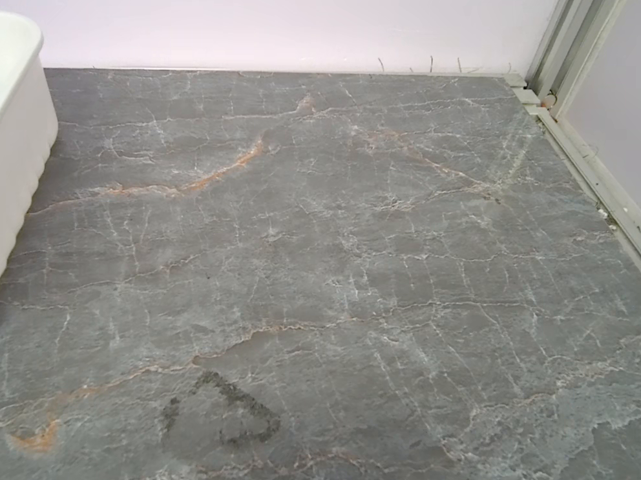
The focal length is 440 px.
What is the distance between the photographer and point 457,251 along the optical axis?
26.2 centimetres

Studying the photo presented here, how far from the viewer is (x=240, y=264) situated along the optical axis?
23.7 centimetres

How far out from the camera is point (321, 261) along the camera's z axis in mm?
245

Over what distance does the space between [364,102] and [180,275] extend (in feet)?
0.710

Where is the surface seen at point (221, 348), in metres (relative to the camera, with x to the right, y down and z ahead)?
(-0.047, 0.049, 0.201)

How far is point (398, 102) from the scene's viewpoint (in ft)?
1.223

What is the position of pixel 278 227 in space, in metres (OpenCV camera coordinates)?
(-0.026, -0.006, 0.260)

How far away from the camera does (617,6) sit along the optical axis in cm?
38.6

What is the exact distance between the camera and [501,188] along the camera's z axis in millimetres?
307

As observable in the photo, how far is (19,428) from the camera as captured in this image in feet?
0.535

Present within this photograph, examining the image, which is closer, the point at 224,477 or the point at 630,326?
the point at 224,477

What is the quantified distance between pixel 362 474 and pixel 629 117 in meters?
0.340

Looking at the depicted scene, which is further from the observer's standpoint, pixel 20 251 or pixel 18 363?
pixel 20 251

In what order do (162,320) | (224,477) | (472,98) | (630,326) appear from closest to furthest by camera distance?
(224,477)
(162,320)
(630,326)
(472,98)

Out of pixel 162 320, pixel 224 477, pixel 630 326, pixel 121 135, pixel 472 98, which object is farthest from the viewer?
pixel 472 98

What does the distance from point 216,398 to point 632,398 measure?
18.9cm

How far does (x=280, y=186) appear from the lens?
11.30 inches

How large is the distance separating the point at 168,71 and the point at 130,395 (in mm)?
287

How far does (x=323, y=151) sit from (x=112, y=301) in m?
0.174

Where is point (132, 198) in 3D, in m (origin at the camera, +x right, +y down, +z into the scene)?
(-0.117, -0.024, 0.263)

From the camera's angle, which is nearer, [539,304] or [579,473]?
[579,473]

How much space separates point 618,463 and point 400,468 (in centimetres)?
9.1

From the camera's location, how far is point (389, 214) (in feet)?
0.910
